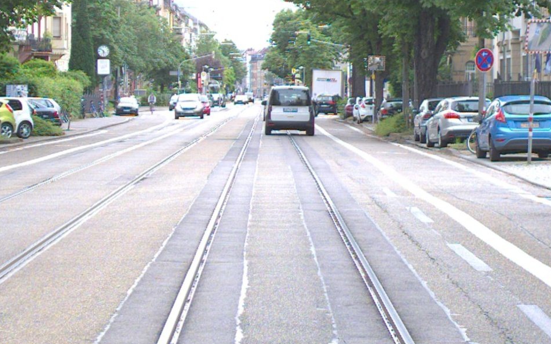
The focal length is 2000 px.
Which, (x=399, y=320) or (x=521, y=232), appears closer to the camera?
(x=399, y=320)

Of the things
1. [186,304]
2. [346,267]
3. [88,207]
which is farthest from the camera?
[88,207]

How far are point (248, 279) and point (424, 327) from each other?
3.57m

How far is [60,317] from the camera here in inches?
534

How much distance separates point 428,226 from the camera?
22.8 m

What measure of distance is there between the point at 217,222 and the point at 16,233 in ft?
9.10

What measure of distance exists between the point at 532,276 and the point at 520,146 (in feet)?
90.8

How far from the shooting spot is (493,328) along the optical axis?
13101mm

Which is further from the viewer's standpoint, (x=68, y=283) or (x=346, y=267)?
(x=346, y=267)

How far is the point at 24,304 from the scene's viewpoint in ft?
47.4

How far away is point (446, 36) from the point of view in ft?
233

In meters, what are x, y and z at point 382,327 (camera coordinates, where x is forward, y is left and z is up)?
(13.10, -0.70, -1.01)

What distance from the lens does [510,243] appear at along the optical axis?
66.9ft

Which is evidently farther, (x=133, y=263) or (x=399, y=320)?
(x=133, y=263)

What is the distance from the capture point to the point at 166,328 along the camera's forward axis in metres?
12.9

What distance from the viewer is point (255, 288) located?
15548mm

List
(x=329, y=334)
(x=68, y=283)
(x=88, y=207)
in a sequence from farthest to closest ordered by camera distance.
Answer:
(x=88, y=207) → (x=68, y=283) → (x=329, y=334)

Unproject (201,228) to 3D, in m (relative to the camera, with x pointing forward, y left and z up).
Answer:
(22.29, 0.83, -0.63)

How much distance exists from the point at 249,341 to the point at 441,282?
4.16m

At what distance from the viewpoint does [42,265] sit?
1770 centimetres

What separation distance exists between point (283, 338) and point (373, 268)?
507 centimetres

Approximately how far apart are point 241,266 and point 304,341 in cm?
541

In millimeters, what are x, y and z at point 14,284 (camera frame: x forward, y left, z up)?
(15885, 2077, -885)
